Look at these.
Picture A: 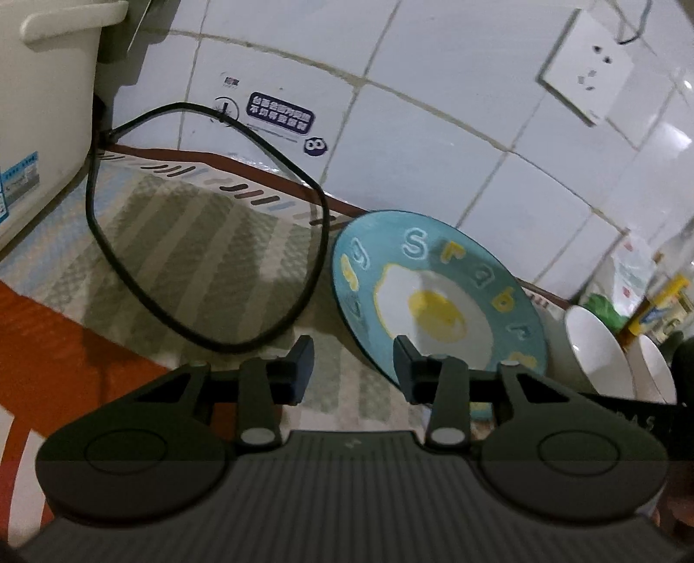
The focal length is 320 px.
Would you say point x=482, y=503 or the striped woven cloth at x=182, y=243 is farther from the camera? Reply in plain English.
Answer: The striped woven cloth at x=182, y=243, by depth.
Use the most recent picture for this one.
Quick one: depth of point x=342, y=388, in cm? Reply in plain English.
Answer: Close to 18.7 centimetres.
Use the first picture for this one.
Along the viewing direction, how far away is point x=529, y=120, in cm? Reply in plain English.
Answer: 24.8 centimetres from the camera.
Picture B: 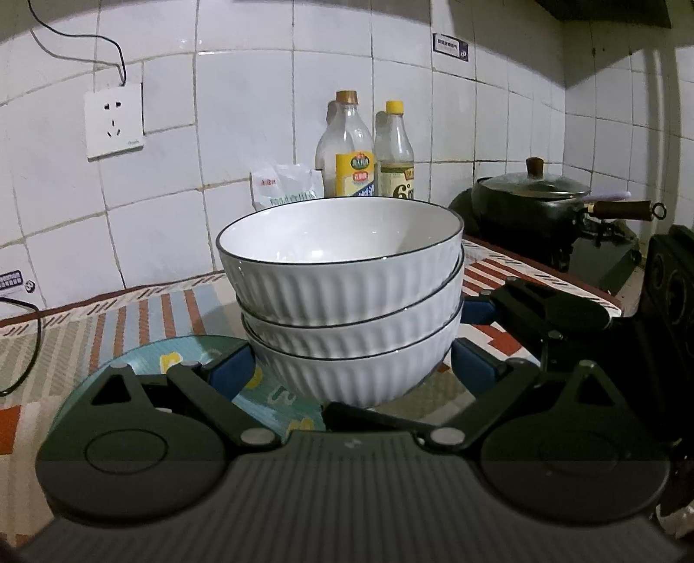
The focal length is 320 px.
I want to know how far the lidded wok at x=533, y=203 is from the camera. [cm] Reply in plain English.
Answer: I'd estimate 51.0 centimetres.
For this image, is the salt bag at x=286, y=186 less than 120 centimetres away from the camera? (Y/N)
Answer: Y
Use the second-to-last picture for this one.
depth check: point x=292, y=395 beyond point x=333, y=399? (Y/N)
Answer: N
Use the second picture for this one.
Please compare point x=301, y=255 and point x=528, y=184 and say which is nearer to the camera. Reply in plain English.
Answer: point x=301, y=255
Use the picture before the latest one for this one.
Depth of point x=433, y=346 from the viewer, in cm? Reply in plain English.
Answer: About 23.0 centimetres.
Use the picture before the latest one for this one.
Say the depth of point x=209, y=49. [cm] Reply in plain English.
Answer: 21.7 centimetres from the camera.
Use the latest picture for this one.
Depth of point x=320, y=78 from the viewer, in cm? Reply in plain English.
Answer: About 46.0 centimetres from the camera.
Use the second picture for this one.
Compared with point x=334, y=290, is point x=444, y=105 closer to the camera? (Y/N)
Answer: N
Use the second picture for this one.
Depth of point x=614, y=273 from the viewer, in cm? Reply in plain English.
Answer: About 57.3 centimetres.
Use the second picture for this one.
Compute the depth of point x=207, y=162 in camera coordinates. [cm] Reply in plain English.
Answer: It's 42.0 centimetres away.
